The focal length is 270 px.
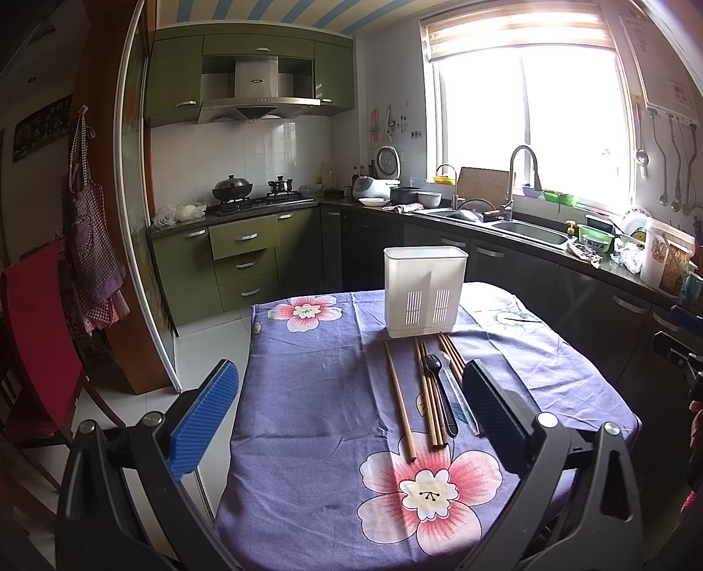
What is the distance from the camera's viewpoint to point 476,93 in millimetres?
1349

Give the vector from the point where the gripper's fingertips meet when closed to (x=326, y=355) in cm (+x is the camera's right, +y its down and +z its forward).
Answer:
(-3.9, 8.4, 33.1)

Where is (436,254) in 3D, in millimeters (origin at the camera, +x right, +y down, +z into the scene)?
(165, -64, 494)

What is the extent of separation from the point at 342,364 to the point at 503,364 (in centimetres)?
28.3

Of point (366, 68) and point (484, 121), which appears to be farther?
point (366, 68)

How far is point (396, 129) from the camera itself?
188.7 cm

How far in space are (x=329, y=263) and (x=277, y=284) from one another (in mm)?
442

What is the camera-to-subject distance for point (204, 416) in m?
0.083

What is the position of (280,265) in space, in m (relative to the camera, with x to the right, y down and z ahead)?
(-0.521, -0.174, 2.019)

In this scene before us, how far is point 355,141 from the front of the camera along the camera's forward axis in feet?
7.198

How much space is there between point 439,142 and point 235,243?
1.647 m

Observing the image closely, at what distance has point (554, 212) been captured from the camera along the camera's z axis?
1120 millimetres

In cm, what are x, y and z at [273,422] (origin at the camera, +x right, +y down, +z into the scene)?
(-10.3, 18.3, 32.6)

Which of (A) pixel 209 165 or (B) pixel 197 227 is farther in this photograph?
(A) pixel 209 165

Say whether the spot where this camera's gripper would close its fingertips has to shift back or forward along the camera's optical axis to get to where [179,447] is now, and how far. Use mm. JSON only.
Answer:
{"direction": "back", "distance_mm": 68}

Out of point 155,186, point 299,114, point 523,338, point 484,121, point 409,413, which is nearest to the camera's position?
point 409,413

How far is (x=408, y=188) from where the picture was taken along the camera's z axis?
5.554ft

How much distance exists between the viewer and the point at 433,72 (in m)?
1.502

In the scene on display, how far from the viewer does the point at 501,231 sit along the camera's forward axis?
97.8 cm

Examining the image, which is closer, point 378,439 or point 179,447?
point 179,447

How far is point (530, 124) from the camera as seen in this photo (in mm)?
1128

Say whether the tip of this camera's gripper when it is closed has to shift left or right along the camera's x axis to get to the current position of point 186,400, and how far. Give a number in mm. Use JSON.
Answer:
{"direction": "left", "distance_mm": 60}

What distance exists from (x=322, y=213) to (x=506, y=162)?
139.3cm

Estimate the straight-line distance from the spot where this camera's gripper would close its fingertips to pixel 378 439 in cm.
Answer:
23.2

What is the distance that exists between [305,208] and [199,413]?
2.016 m

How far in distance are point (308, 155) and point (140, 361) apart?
2249 millimetres

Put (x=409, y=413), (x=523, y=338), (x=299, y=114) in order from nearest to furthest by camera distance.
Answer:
(x=409, y=413), (x=523, y=338), (x=299, y=114)
